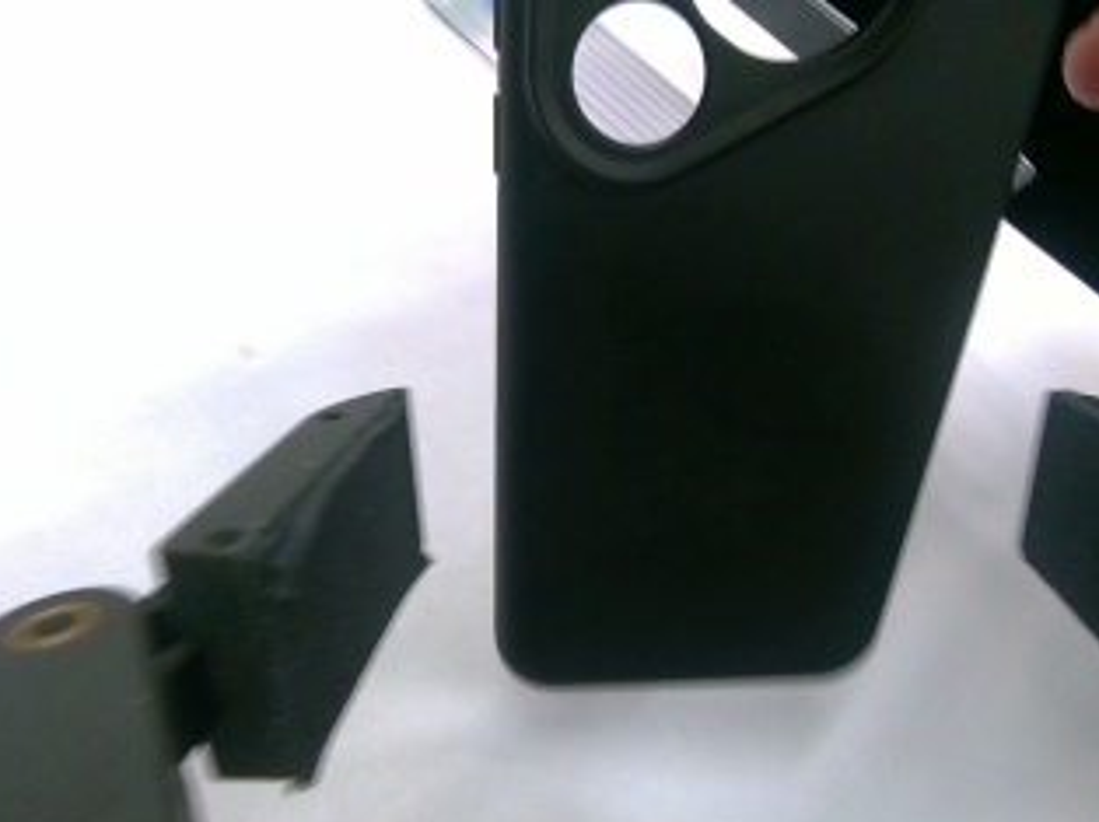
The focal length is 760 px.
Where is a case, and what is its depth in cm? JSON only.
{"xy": [726, 351], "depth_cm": 11.8}
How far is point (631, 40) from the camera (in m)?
0.391
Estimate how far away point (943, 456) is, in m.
0.285
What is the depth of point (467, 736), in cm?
16.3
